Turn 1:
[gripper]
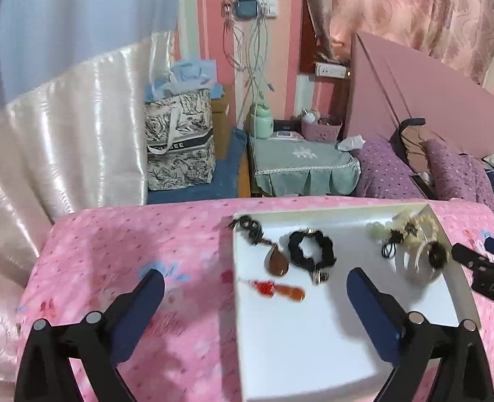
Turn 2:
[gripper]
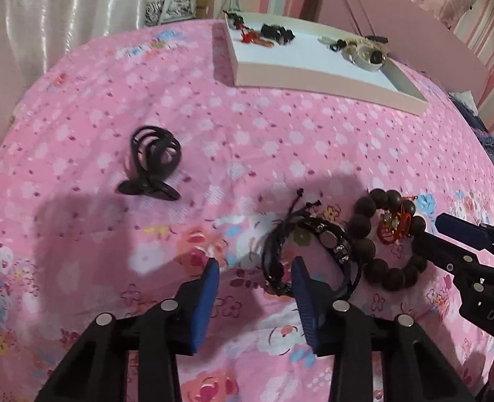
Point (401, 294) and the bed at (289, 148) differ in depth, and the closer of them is point (401, 294).
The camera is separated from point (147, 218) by 15.2 cm.
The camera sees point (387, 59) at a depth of 32.8 cm.
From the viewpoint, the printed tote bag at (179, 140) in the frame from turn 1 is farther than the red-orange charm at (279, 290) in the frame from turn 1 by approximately 42.1 cm.
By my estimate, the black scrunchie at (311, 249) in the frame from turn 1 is 27.9 cm from the camera.
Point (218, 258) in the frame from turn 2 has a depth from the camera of 14.5 cm.
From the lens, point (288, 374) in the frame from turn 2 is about 11.2 cm away.
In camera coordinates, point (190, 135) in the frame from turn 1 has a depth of 66.3 cm.
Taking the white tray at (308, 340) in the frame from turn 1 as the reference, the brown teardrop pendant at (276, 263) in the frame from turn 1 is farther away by 5.9 cm.
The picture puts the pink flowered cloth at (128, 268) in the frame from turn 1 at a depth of 25.5 cm.
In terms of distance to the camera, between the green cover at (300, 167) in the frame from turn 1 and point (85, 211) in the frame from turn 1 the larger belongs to the green cover at (300, 167) in the frame from turn 1.
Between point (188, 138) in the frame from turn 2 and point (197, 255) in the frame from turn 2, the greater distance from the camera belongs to point (188, 138) in the frame from turn 2.
